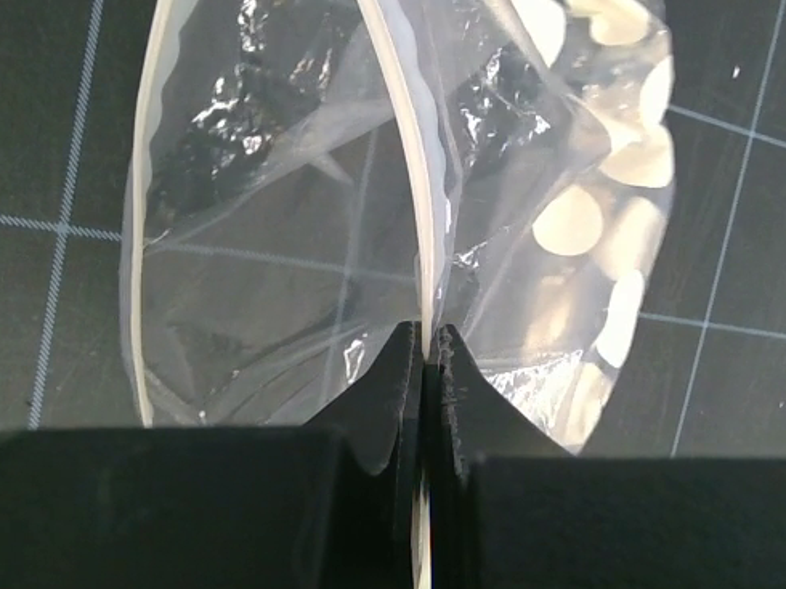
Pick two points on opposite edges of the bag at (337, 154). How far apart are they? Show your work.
Actual size ≈ 24.8 cm
Endpoints: (136, 142), (672, 174)
Size in pixels = √((672 - 136)² + (174 - 142)²) = 537 px
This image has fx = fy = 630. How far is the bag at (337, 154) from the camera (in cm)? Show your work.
Distance from the camera = focal length · actual size / size in pixels = 630 · 24.8 / 537 = 29.1 cm
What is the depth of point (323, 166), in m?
0.273
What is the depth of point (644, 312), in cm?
33.5
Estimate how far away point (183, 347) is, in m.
0.267
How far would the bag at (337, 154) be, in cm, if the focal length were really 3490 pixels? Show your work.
Distance from the camera = focal length · actual size / size in pixels = 3490 · 24.8 / 537 = 161.2 cm
